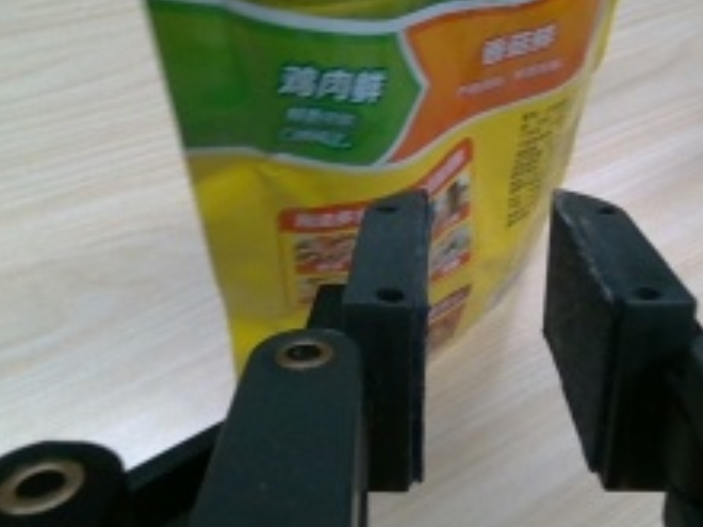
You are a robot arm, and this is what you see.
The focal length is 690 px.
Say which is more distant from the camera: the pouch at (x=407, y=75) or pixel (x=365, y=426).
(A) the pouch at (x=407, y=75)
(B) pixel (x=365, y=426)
A
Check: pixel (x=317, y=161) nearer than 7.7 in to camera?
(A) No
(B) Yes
B
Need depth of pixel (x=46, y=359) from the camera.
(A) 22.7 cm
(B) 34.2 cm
A
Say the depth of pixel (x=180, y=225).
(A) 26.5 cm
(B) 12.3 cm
A
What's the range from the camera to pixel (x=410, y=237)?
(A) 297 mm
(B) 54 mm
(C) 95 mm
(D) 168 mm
C
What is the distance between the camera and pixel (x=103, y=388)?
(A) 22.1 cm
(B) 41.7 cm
A
